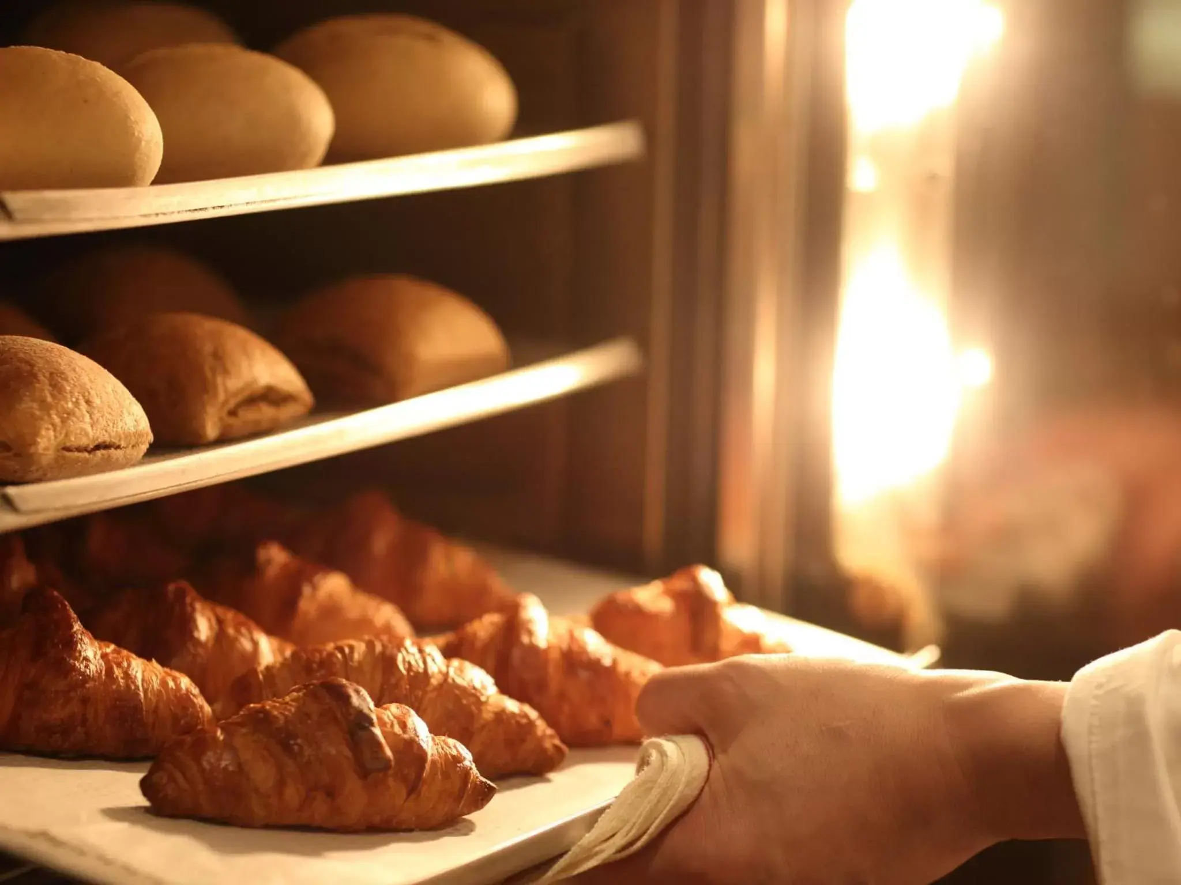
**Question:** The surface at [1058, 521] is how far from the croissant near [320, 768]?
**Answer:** They're about 387 millimeters apart.

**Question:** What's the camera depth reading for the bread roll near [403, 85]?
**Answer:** The bread roll near [403, 85] sits about 1063 millimeters away.

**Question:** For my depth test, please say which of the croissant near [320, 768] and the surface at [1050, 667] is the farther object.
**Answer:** The surface at [1050, 667] is the more distant one.

